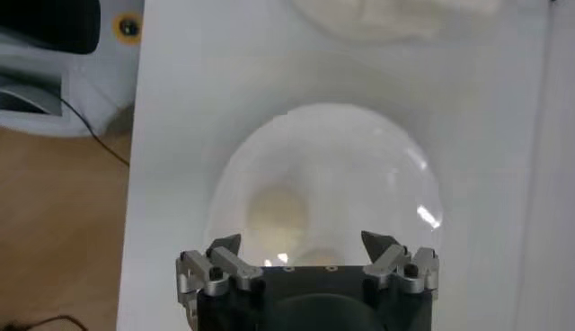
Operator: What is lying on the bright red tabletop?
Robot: The tabletop is white, not red.
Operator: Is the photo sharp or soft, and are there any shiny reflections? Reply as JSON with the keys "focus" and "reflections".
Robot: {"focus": "soft", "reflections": true}
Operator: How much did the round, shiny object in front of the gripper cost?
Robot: The photo gives no way to tell what that object cost.
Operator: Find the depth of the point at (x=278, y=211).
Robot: 15.0 in.
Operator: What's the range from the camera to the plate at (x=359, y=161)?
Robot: 15.7 in.
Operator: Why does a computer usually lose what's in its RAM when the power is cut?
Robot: Ordinary RAM is volatile, so it needs constant power to hold its data.
